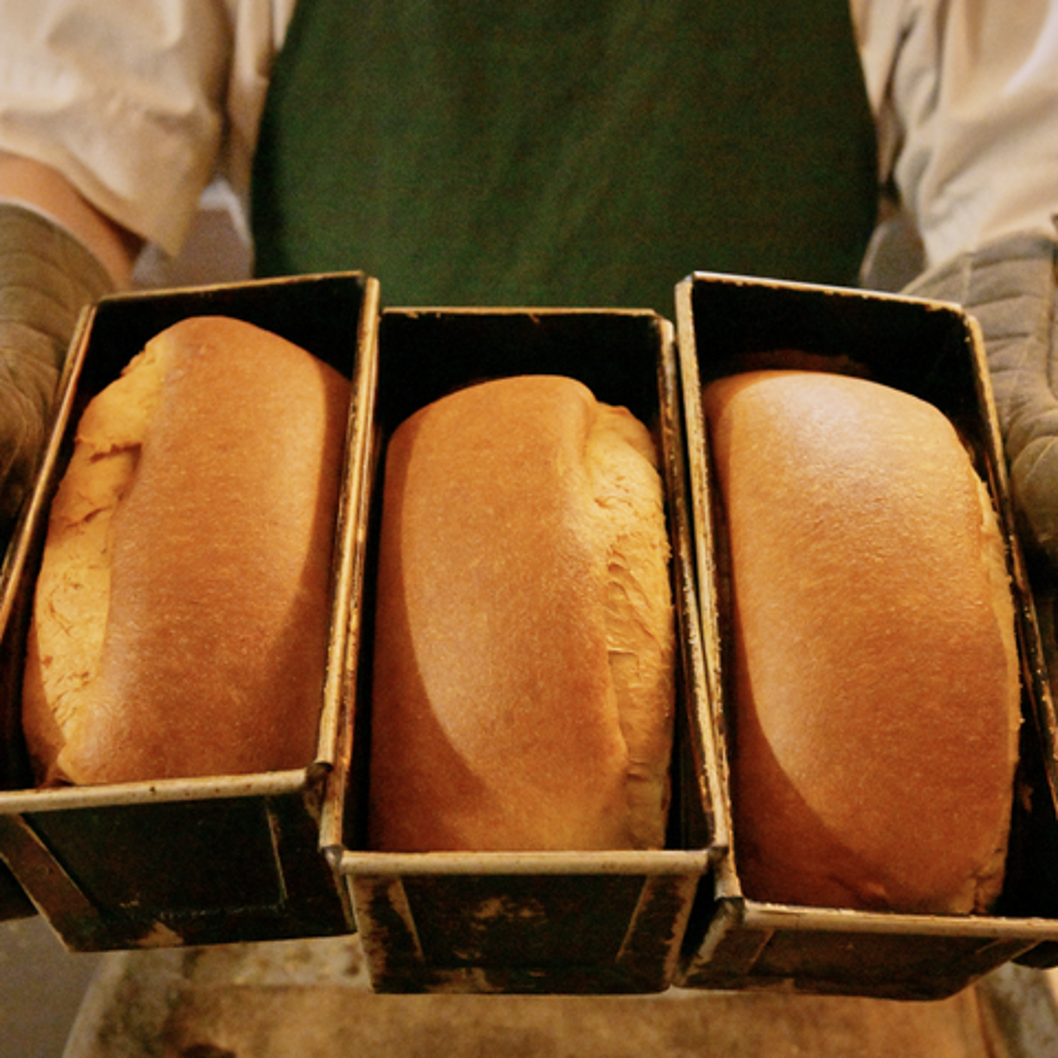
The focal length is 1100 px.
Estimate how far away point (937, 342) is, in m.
0.467
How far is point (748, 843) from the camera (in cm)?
37.1
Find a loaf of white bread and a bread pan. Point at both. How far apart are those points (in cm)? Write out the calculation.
Loaf of white bread: at (865, 649), depth ≈ 37.0 cm
Bread pan: at (530, 891), depth ≈ 34.3 cm
Gap in the image plane ≈ 13.3 cm
Depth gap = 37.0 - 34.3 = 2.7 cm
Straight-line distance = sqrt(gap in the image plane^2 + depth gap^2) = sqrt(13.3^2 + 2.7^2) = 13.6 cm
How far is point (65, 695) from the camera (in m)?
0.378
